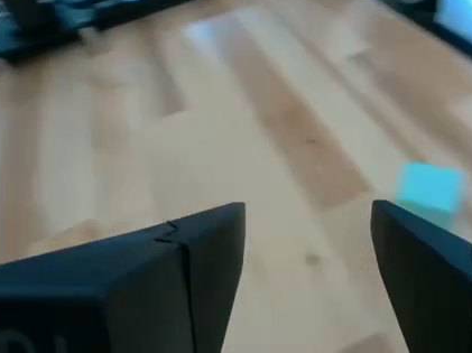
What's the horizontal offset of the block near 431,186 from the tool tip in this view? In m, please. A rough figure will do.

Right by 0.07 m.

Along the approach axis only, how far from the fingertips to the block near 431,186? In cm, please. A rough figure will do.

About 7 cm.

